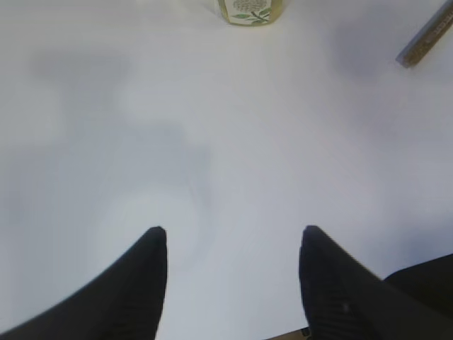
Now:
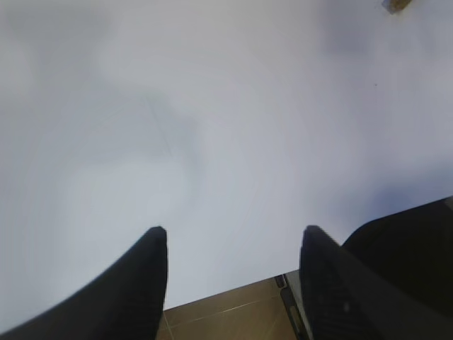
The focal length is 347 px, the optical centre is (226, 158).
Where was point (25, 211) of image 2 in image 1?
[56, 259]
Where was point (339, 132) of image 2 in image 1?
[359, 182]
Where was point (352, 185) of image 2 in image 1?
[375, 234]
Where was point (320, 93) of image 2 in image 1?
[338, 143]
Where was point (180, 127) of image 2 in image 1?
[204, 177]
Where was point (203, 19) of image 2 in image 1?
[225, 77]
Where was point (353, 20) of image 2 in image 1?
[368, 76]
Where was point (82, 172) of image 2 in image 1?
[110, 221]
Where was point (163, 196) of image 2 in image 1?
[187, 244]
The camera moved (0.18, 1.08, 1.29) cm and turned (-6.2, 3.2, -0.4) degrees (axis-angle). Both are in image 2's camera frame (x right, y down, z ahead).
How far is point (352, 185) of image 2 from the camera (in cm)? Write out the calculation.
Same point in image 1: (375, 234)
Lens distortion: small
With the camera's turn undone = (375, 234) rotated by (6.2, -3.2, 0.4) degrees = (350, 195)
Disparity in y = 195 - 185 = 10 px
Pixels from centre = 195 - 158 = 37 px
Depth = (focal length * move down - pixels from centre * move ahead) / disparity = (347 * 1.08 - 37 * 1.29) / 10 = (374.76 - 47.73) / 10 = 327.03 / 10 = 32.7 cm
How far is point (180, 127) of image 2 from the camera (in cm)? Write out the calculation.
Same point in image 1: (204, 177)
Lens distortion: small
With the camera's turn undone = (204, 177) rotated by (6.2, -3.2, 0.4) degrees = (184, 139)
Disparity in y = 139 - 127 = 12 px
Pixels from centre = 139 - 158 = -19 px
Depth = (focal length * move down - pixels from centre * move ahead) / disparity = (347 * 1.08 - (-19) * 1.29) / 12 = (374.76 - (-24.51)) / 12 = 399.27 / 12 = 33.3 cm
